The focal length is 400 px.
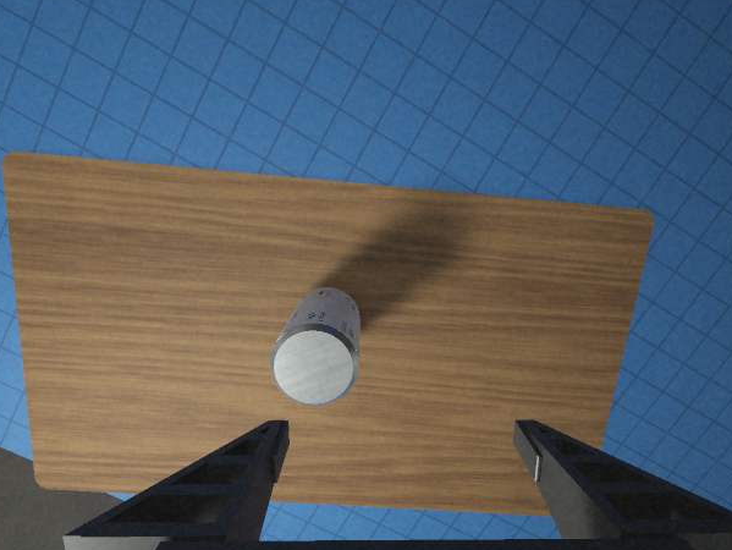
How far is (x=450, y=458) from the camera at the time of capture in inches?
17.80

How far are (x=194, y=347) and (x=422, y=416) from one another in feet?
0.83

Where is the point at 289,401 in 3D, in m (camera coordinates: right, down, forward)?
(-0.083, 0.137, 0.436)

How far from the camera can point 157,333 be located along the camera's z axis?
0.42 meters

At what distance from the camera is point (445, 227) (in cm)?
39.9

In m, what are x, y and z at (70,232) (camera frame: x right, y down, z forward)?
(-0.285, -0.040, 0.398)

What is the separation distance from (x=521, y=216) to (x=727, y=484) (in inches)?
16.31

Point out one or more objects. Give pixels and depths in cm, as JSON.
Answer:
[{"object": "can", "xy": [318, 348], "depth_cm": 29.5}]

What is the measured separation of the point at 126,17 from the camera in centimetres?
36.2

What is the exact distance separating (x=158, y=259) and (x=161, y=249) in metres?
0.01

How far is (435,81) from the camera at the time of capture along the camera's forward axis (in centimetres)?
37.3

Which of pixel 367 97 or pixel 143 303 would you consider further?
pixel 143 303

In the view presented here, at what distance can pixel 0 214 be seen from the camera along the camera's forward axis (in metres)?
0.40

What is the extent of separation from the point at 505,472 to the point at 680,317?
0.25 metres

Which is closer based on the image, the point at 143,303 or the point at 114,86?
the point at 114,86

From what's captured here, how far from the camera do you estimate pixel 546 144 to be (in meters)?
0.39

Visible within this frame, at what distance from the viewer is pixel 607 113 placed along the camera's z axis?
37.9 centimetres
